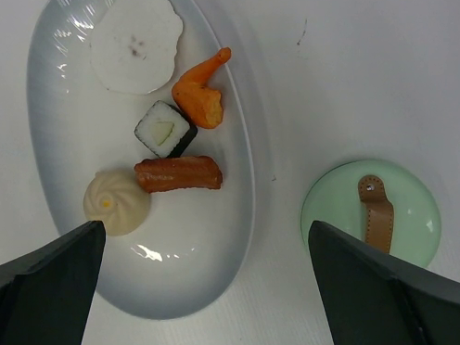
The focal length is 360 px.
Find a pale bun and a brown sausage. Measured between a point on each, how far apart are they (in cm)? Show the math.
Pale bun: pixel (118, 202), depth ~ 31.2 cm
Brown sausage: pixel (178, 173), depth ~ 30.9 cm
Gap in the image plane ~ 5.7 cm
Depth gap = 31.2 - 30.9 = 0.3 cm
Distance = sqrt(gap in the image plane**2 + depth gap**2) = sqrt(5.7**2 + 0.3**2) = 5.7 cm
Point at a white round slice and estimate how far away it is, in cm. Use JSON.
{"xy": [136, 40], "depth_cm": 32.5}
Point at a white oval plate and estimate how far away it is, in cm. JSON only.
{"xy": [48, 141], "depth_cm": 34.3}
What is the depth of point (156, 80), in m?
0.324
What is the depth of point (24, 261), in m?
0.101
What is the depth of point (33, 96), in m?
0.338
